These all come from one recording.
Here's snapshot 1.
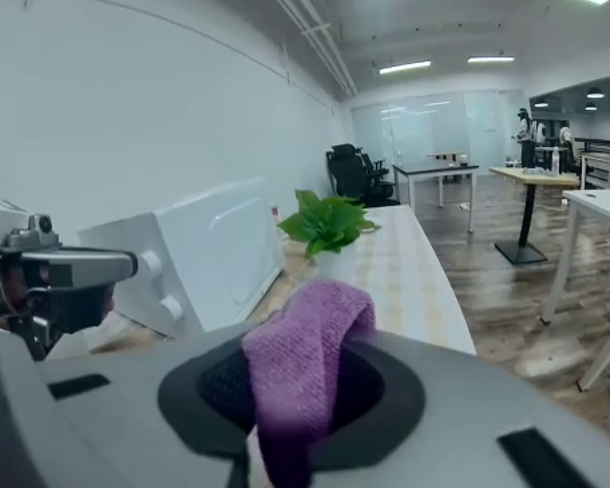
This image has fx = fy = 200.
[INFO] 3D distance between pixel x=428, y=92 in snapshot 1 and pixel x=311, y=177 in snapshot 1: 4.26 m
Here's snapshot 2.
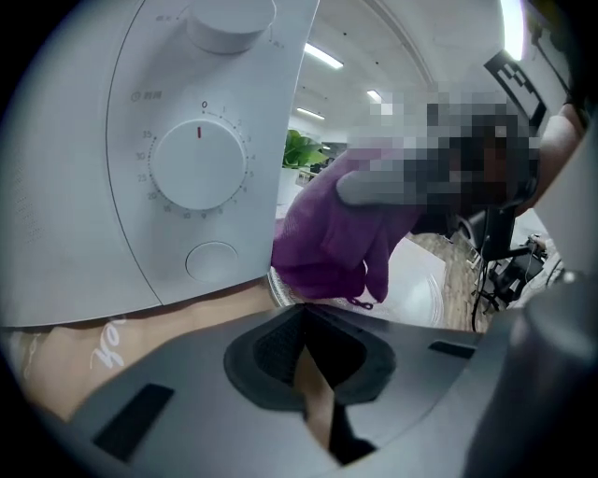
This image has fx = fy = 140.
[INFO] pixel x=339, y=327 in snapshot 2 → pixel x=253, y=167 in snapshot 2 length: 0.10 m
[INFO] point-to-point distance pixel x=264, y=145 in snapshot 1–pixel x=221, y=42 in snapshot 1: 0.96 m
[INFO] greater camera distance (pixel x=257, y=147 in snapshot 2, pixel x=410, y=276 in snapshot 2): pixel x=410, y=276 in snapshot 2
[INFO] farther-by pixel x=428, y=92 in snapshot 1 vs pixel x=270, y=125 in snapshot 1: 2.03 m
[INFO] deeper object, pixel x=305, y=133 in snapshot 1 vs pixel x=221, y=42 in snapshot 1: pixel x=305, y=133 in snapshot 1
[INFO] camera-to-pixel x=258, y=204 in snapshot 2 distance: 0.09 m
